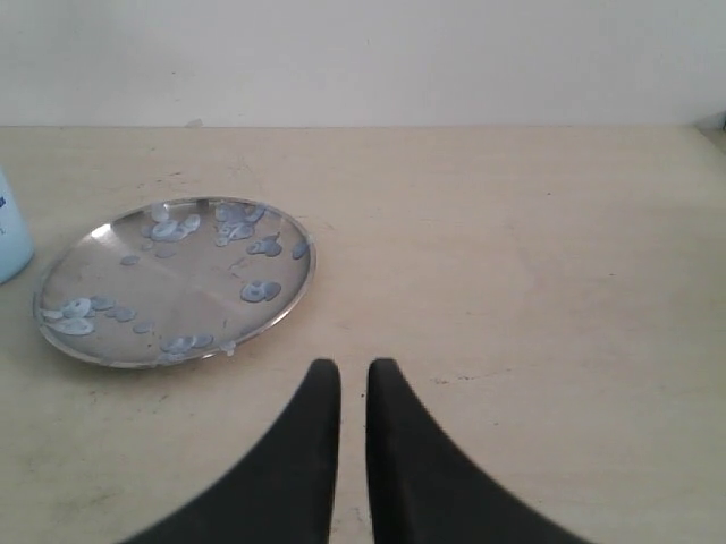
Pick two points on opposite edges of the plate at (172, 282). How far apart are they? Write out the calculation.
Real size ≈ 20.1 cm
Opposite edges: (33, 305), (315, 258)
Apparent size = √((315 − 33)² + (305 − 258)²) = 286 px
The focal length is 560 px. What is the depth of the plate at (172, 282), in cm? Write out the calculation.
Depth = focal length × real size / apparent size = 560 × 20.1 / 286 = 39.4 cm
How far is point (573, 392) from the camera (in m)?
0.337
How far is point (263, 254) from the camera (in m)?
0.463
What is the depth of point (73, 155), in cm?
63.1
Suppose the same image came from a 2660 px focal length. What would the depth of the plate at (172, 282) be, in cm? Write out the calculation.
Depth = focal length × real size / apparent size = 2660 × 20.1 / 286 = 186.9 cm
